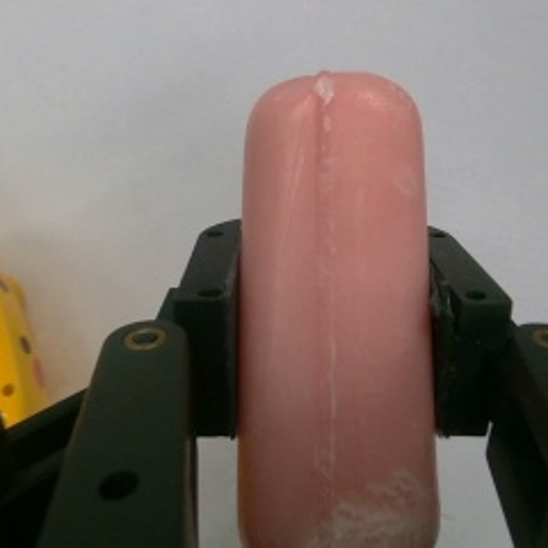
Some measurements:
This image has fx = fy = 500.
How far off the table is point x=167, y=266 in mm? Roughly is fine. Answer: roughly 0 mm
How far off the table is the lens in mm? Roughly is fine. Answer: roughly 197 mm
